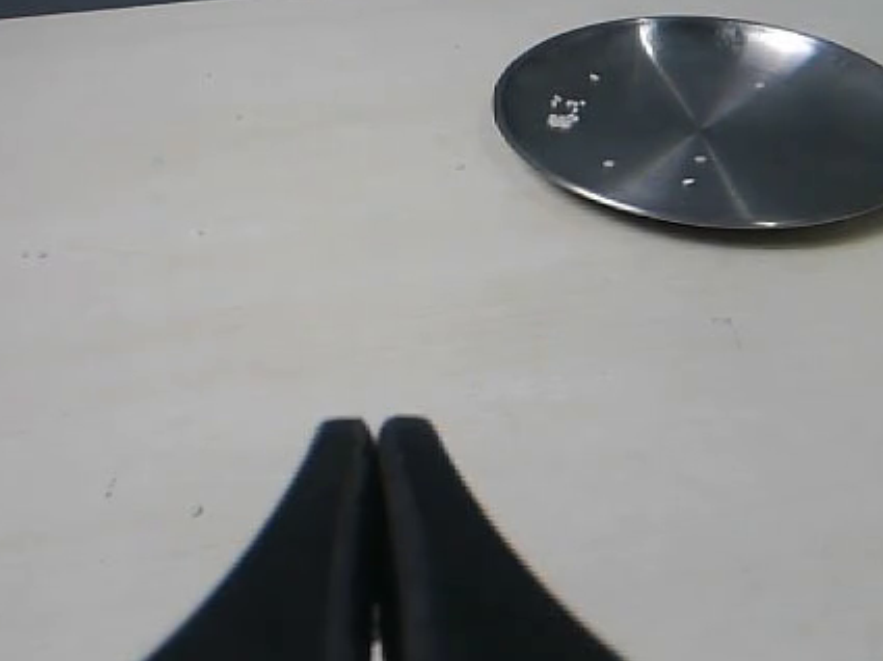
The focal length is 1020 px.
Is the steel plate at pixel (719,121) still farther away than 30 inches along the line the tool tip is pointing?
No
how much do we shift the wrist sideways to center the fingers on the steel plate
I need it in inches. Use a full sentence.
The lateral move that lines the hand up with the steel plate is 6.8 inches to the right.
